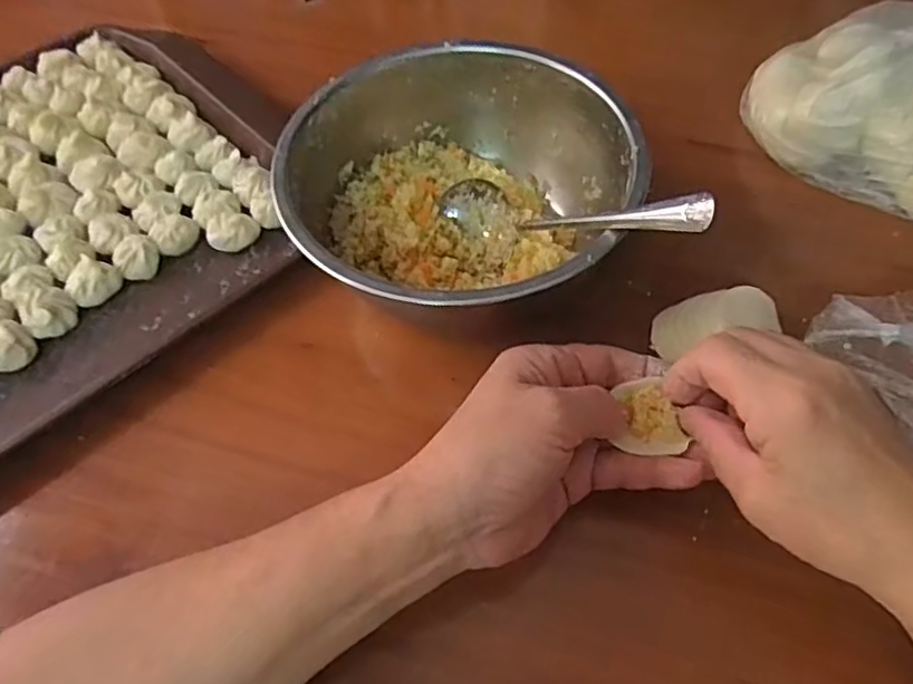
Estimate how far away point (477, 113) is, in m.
0.337
